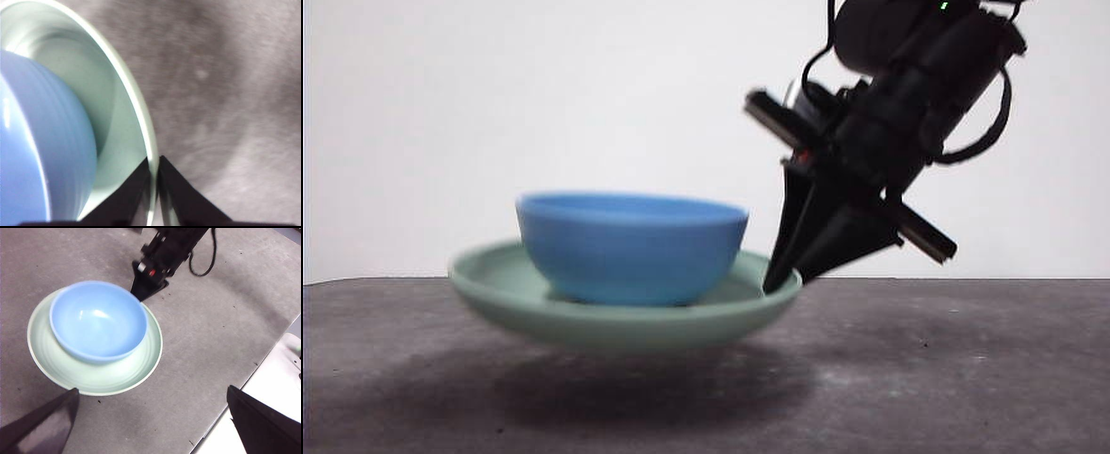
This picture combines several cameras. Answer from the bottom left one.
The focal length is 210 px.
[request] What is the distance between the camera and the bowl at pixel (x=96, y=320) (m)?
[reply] 0.324 m
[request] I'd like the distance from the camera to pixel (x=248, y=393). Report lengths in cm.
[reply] 40.2 cm
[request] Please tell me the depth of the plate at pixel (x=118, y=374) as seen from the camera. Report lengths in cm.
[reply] 30.1 cm
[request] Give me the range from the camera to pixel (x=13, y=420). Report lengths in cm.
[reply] 30.5 cm
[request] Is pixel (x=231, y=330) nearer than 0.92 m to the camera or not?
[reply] Yes
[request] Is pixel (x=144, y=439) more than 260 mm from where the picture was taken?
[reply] Yes
